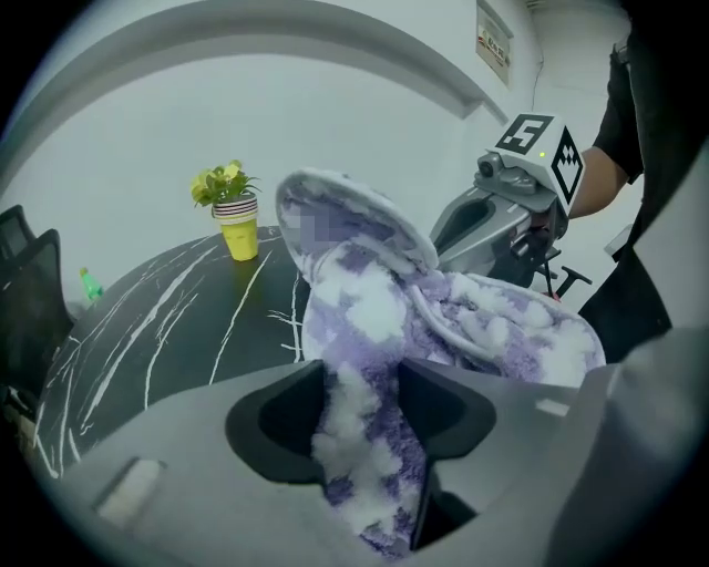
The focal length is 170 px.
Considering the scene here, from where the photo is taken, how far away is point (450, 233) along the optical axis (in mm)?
166

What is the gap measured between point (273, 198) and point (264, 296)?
55.1 cm

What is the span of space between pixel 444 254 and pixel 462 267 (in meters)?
0.020

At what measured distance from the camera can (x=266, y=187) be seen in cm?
55.4

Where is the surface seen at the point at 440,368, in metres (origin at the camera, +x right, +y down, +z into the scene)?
(0.040, 0.043, 0.070)

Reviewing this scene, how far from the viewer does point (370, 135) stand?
1.919ft

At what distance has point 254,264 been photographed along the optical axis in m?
0.264

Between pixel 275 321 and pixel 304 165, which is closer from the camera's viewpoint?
pixel 275 321

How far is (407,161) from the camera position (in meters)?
0.718

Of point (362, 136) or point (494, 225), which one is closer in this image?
point (494, 225)

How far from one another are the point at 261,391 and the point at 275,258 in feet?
0.897

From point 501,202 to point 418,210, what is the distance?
0.910 meters

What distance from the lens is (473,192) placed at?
157 mm

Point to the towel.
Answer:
[370,321]

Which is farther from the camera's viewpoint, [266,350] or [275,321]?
[275,321]

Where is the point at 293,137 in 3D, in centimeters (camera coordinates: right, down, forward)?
(-23.8, -51.8, 48.6)

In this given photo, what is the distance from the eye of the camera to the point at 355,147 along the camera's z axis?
0.597 m

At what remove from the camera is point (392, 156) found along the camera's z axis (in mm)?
679
